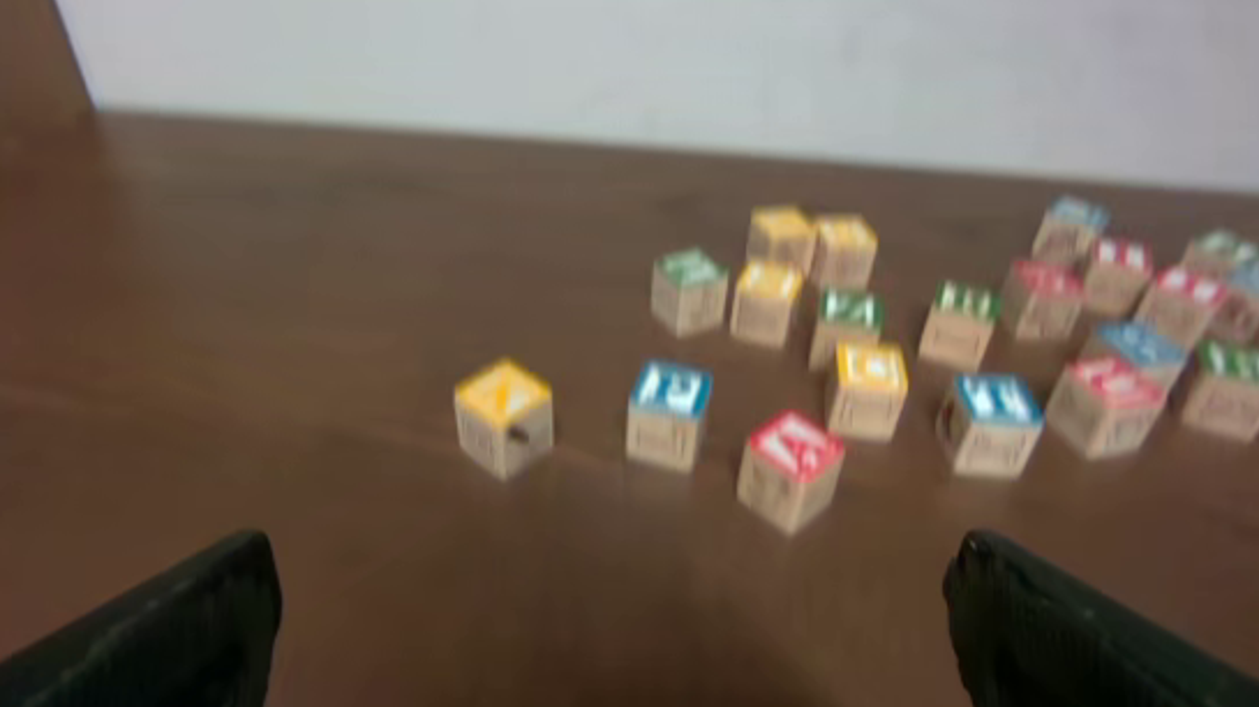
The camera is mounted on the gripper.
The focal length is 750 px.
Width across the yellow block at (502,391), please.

Approximately 1.2 inches.

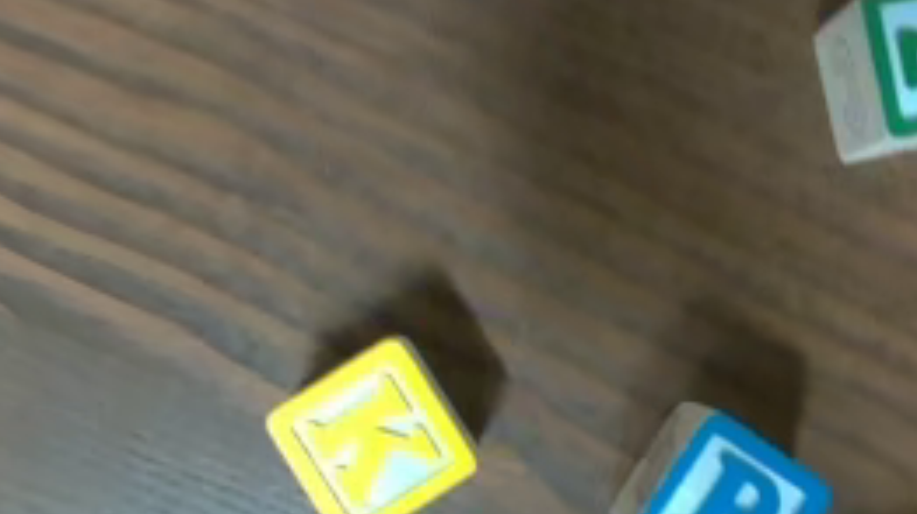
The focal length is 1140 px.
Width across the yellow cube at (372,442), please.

Approximately 1.2 inches.

